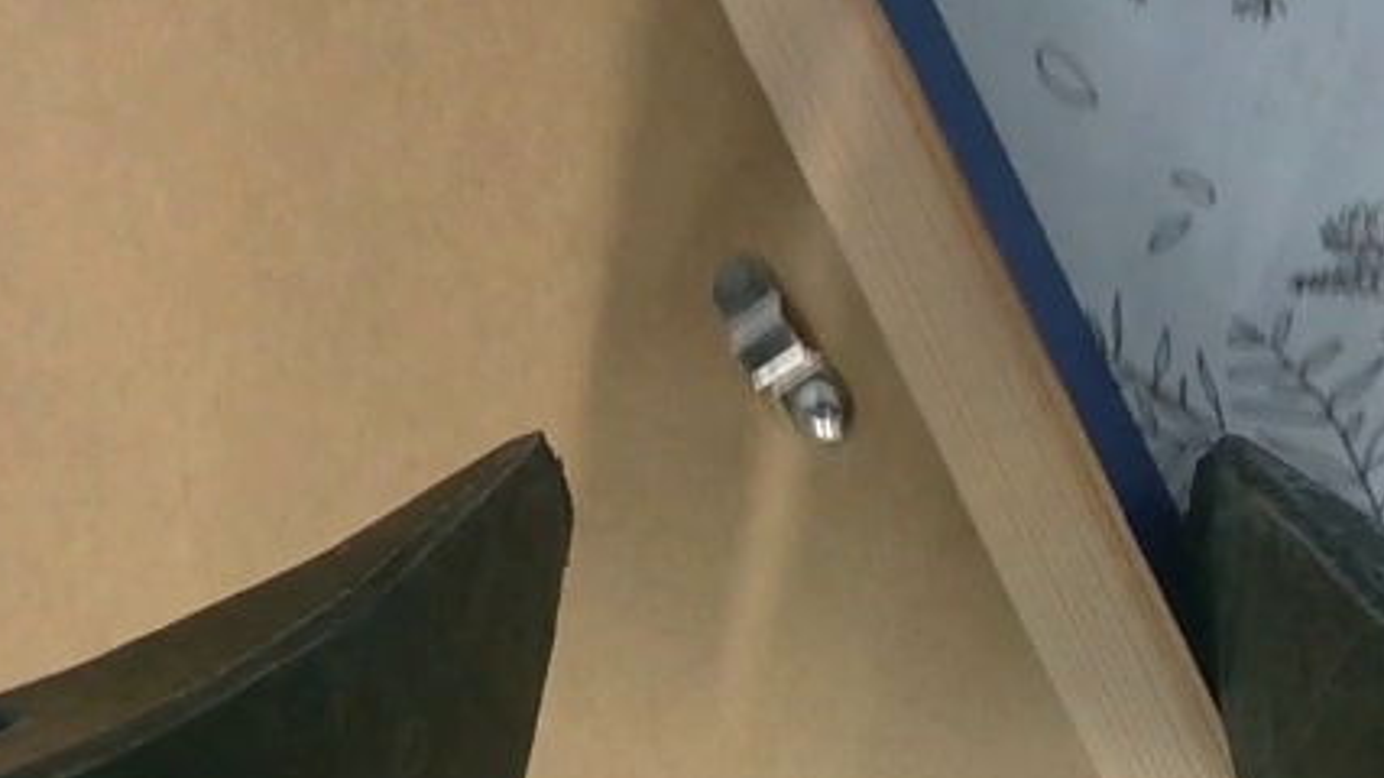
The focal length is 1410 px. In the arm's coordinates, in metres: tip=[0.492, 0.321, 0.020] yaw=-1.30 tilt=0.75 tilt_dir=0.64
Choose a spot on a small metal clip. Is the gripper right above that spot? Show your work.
Small metal clip: at (779, 354)
Where the gripper would land: (902, 445)
Gap right in the image ≈ -0.013 m
Gap up in the image ≈ 0.011 m
Image right, in the arm's axes = (cos(yaw), sin(yaw)) = (cos(-1.30), sin(-1.30)) = (0.267, -0.964)
Image up, in the arm's axes = (-sin(yaw), cos(yaw)) = (0.964, 0.267)
Move = gap right * image right + gap up * image up = -0.013 * (0.267, -0.964) + 0.011 * (0.964, 0.267) = (0.007, 0.015) m
New position = tip + move = (0.492, 0.321) + (0.007, 0.015) = (0.499, 0.336) m
Distance to move = sqrt(0.007^2 + 0.015^2) = 0.017 m
Lined up (within 0.02 m)? 0.017 < 0.02, so yes
